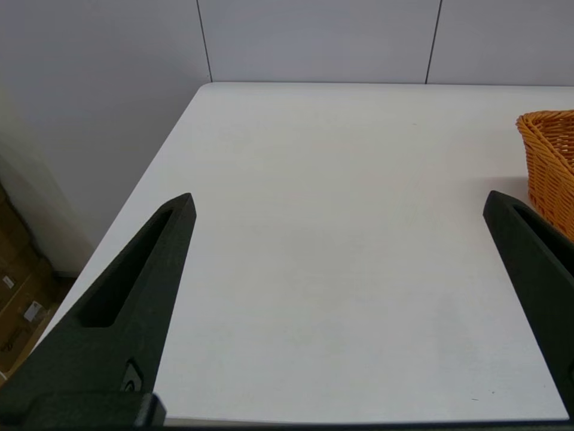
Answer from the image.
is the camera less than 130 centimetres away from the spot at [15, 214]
Yes
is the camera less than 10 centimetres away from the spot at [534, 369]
No
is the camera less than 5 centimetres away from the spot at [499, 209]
No
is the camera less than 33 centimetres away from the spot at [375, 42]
No
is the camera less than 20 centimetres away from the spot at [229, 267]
No
